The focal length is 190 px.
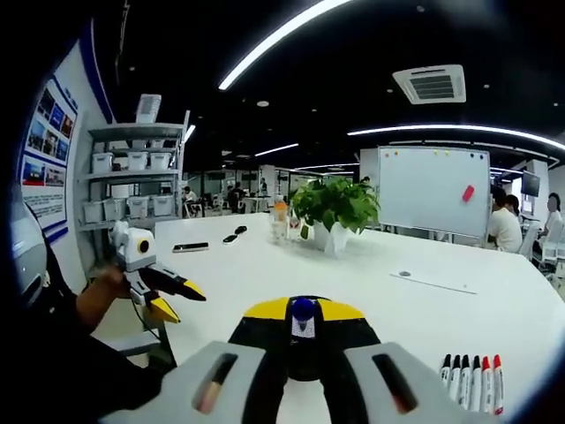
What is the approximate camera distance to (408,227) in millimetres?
1190

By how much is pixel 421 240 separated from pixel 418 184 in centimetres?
44.5

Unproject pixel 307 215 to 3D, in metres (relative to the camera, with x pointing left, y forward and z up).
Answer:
(-0.047, 0.756, 0.004)

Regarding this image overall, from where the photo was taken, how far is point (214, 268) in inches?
21.21

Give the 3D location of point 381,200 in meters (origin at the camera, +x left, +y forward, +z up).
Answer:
(-0.653, 1.315, 0.122)

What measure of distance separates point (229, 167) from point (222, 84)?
3472 millimetres

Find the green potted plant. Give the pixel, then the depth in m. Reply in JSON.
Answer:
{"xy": [335, 210], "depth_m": 0.660}

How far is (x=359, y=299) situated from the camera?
1.272ft

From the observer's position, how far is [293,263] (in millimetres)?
622

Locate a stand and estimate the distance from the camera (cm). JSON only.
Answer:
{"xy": [433, 191], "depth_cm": 102.5}

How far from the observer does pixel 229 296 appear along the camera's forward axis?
392 millimetres

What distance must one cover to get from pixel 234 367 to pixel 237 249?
2.449ft

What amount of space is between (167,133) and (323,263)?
252.1 cm

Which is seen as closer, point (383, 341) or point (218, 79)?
point (383, 341)

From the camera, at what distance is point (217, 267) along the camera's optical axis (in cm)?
55.5

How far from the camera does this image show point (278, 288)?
449mm

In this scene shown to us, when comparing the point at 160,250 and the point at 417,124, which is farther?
the point at 417,124

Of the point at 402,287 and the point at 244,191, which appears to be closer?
the point at 402,287

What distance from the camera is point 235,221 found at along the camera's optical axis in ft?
4.936
